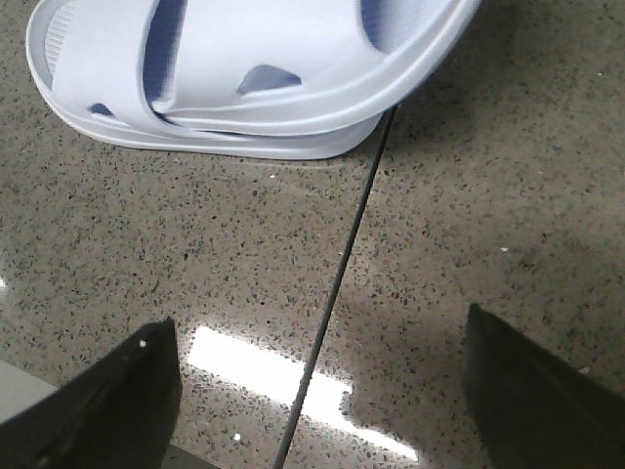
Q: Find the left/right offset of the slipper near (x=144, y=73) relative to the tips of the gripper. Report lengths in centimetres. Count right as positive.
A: -9.4
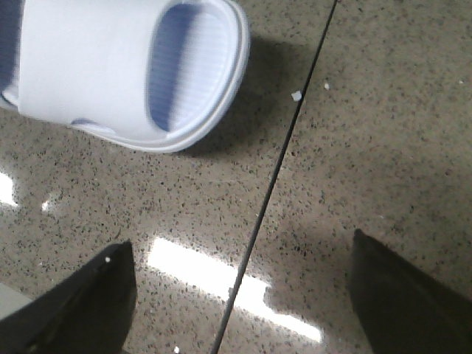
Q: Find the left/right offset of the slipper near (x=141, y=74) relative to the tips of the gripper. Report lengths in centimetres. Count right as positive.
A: -5.6
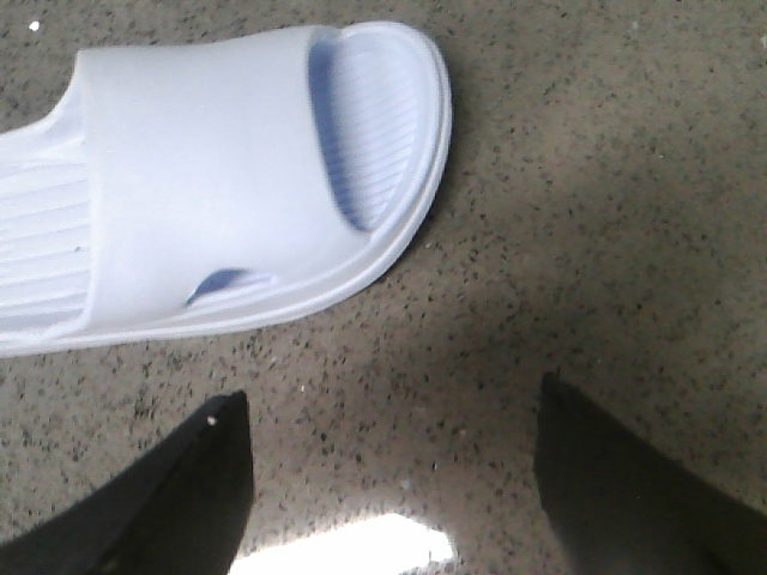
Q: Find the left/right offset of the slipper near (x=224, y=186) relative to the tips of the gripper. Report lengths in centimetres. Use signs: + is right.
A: -5.6
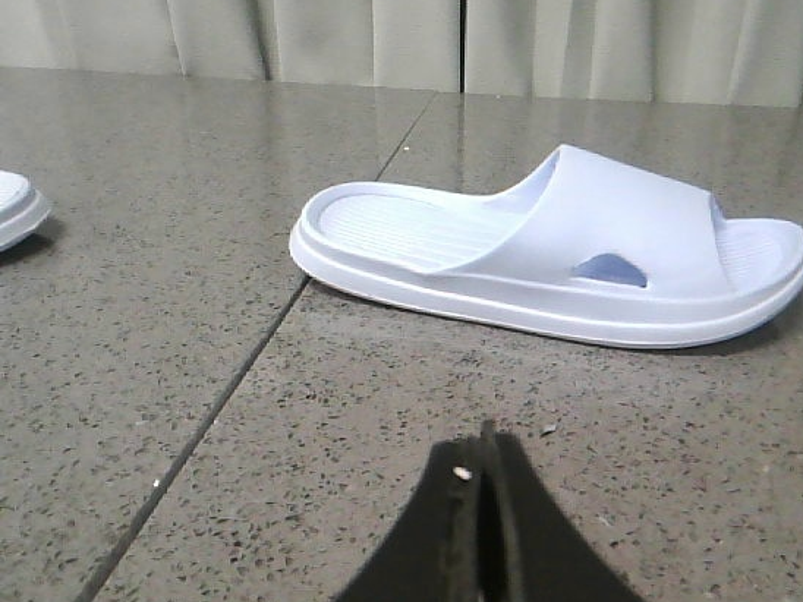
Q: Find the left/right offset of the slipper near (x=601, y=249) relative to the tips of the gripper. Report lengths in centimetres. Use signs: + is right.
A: +5.3
